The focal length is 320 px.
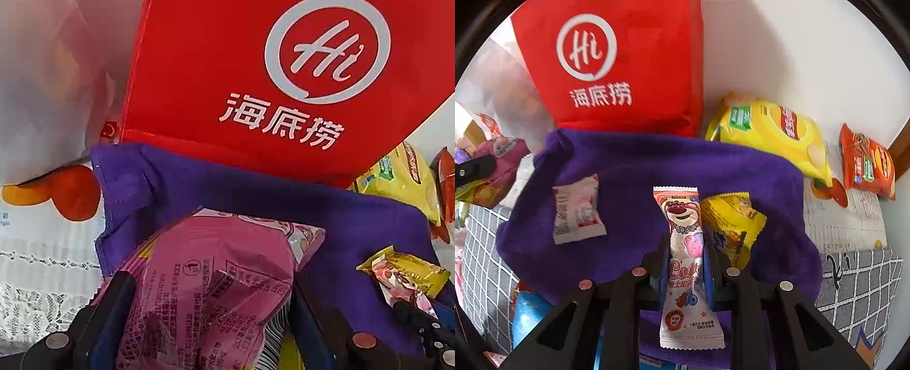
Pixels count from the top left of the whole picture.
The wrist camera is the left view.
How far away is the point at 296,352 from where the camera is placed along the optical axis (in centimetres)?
9.3

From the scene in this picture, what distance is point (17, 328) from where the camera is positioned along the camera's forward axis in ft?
0.520

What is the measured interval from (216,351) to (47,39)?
174 mm

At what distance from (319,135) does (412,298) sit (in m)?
0.168

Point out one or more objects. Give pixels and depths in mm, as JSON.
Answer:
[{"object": "purple cloth", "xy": [361, 220], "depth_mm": 305}, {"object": "pink snack bag", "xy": [210, 304], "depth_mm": 93}]

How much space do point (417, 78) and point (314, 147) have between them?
101 millimetres

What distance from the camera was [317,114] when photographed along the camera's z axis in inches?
8.78

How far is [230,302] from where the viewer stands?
0.308 feet

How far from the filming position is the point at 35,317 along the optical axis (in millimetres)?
169

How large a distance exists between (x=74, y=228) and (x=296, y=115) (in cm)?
18.2

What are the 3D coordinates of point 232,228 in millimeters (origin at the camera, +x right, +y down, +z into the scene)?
(2, 15, 112)

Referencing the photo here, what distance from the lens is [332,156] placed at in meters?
0.261

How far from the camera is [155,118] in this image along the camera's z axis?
0.712 feet

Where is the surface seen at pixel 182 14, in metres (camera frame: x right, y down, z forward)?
(-0.023, -0.092, 0.153)

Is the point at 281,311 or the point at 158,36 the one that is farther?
the point at 158,36

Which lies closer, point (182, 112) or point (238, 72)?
point (238, 72)

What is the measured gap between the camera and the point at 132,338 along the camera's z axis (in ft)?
0.286
